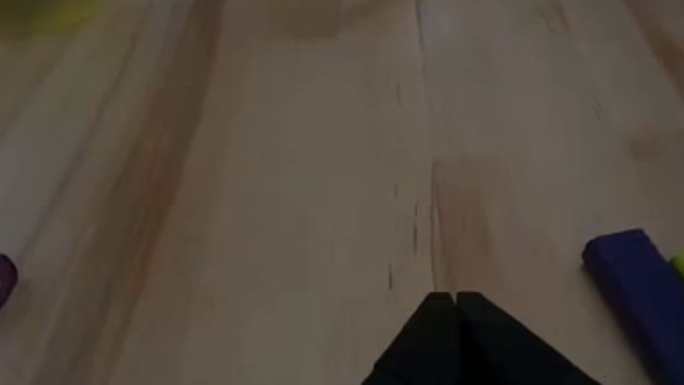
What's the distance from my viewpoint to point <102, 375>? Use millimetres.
199 millimetres
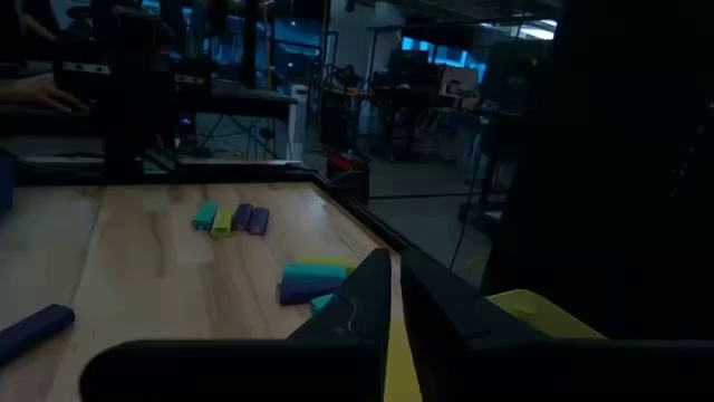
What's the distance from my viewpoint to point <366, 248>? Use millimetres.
544 millimetres
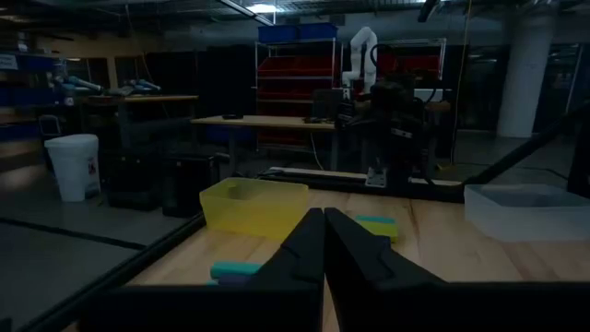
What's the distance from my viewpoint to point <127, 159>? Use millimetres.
2741 millimetres
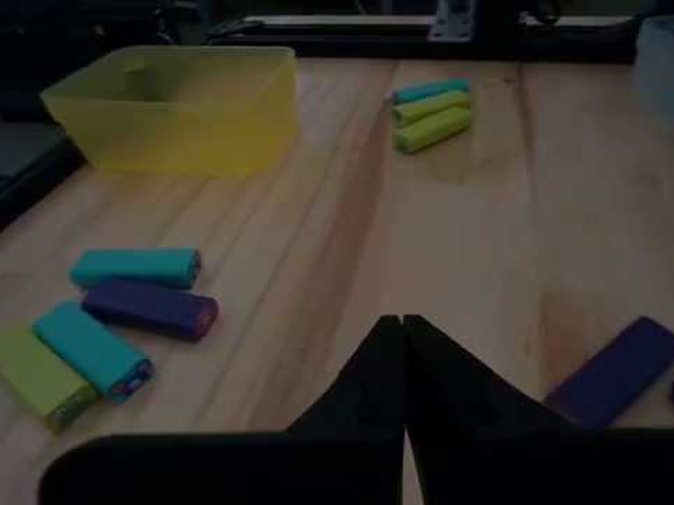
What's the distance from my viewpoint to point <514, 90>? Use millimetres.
464 millimetres
